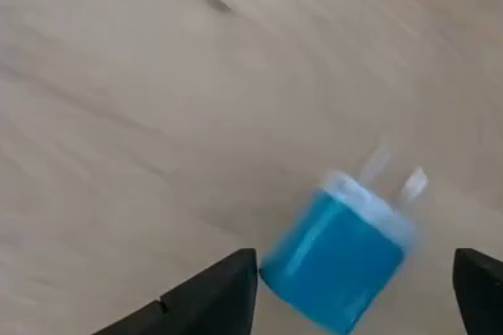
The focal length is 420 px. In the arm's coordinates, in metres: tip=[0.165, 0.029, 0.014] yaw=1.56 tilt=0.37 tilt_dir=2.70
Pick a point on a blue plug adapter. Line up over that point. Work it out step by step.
Blue plug adapter: pixel (335, 260)
Spot straight below the gripper: (354, 263)
Offset right in the picture ≈ -0.005 m
Offset up in the picture ≈ 0.001 m
Picture right, in the arm's axes = (cos(yaw), sin(yaw)) = (cos(1.56), sin(1.56)) = (0.011, 1.000)
Picture up, in the arm's axes = (-sin(yaw), cos(yaw)) = (-1.000, 0.011)
Move = offset right × picture right + offset up × picture up = -0.005 × (0.011, 1.000) + 0.001 × (-1.000, 0.011) = (-0.001, -0.005) m
New position = tip + move = (0.165, 0.029) + (-0.001, -0.005) = (0.164, 0.024) m
Distance to move = √((-0.001)² + (-0.005)²) = 0.005 m
Already lined up (within 0.02 m)? 0.005 < 0.02, so yes
